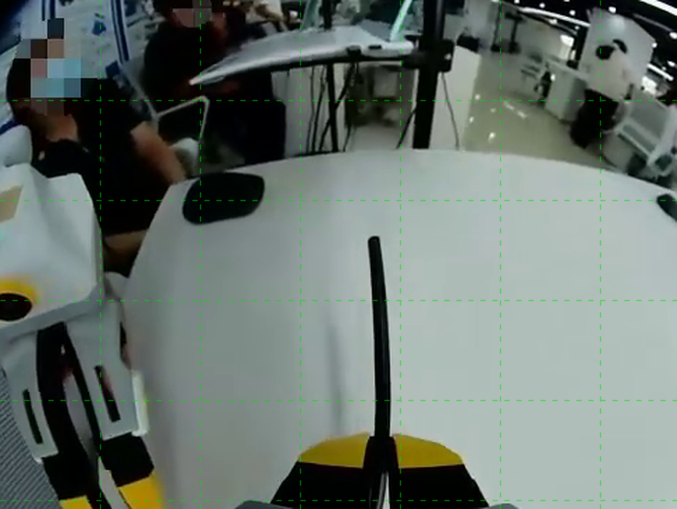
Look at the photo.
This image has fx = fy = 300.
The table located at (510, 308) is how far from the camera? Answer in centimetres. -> about 20.9 cm
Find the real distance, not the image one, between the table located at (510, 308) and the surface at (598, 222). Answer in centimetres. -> about 24.3 cm
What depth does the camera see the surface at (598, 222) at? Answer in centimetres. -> about 28.5 cm
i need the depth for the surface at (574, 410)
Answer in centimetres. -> about 14.3 cm
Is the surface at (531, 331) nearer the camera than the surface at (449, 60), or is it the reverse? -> the surface at (531, 331)
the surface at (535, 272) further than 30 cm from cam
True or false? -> false
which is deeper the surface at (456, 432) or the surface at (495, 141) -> the surface at (495, 141)
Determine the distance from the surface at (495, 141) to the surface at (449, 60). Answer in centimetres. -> about 208.9 cm
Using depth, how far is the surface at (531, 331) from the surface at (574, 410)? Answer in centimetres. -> about 7.6 cm
